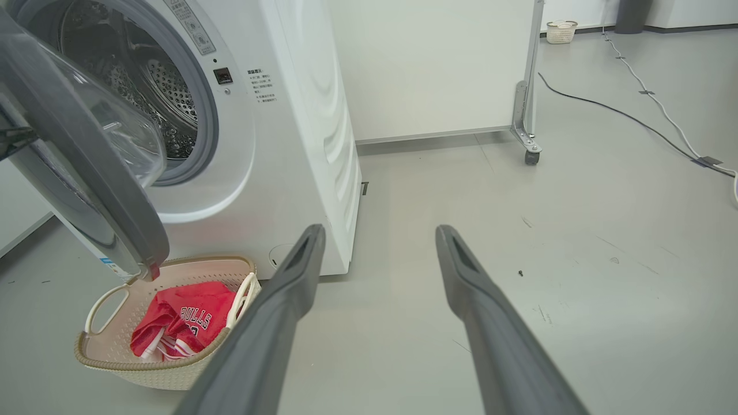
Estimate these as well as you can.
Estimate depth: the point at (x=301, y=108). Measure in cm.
43.4 centimetres

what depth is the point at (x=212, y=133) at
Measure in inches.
17.9 inches

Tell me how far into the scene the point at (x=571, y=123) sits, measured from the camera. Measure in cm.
106.9 centimetres

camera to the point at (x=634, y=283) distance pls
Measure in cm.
52.5 centimetres

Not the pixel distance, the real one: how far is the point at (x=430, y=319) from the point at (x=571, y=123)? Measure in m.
1.035 metres

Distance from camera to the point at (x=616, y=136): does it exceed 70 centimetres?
Yes

